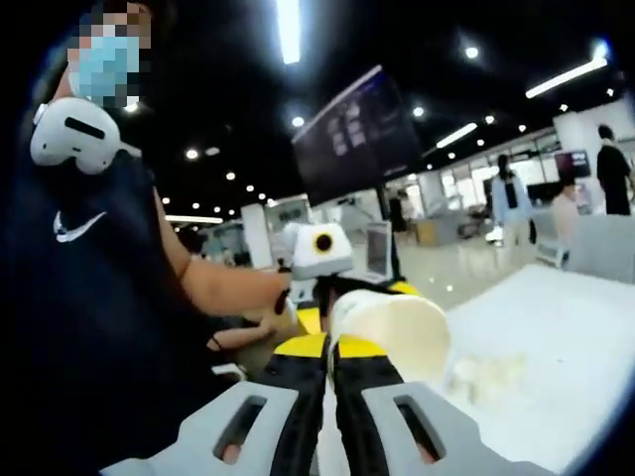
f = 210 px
distance the point at [419, 194] to the dark monitor located at [357, 134] (cm) ... 499
measured depth of the dark monitor located at [357, 134] (cm) ... 61
farthest of the point at [284, 280] and the point at [300, 195] ... point at [300, 195]
the point at [239, 226] vs the point at [193, 164] nearer ... point at [193, 164]
the point at [379, 121] z-depth (cm) ... 53
depth offset the point at [419, 194] relative to the point at [389, 307] (cm) ... 487
Distance (the point at [389, 307], the point at [193, 164]) (cm) ... 391
